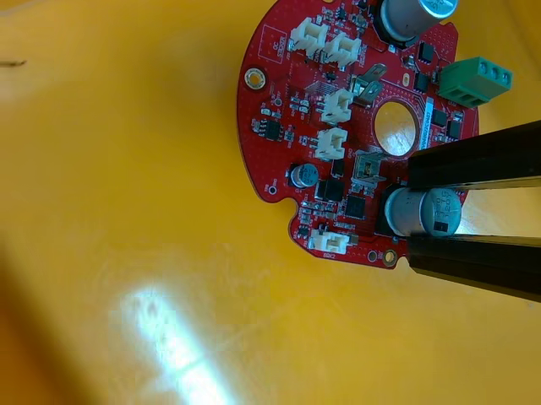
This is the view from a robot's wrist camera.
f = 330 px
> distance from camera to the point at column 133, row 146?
around 12.7 cm
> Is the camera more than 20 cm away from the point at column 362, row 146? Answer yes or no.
no
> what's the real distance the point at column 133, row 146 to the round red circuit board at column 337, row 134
around 7.7 cm
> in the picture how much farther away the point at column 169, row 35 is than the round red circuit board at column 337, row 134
around 3.0 cm
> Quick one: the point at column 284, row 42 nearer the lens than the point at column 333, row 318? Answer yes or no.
yes
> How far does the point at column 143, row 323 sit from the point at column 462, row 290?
around 14.1 cm
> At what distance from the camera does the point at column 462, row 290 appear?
around 15.4 cm
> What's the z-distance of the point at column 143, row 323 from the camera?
around 12.3 cm
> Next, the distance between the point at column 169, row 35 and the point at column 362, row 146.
around 8.8 cm
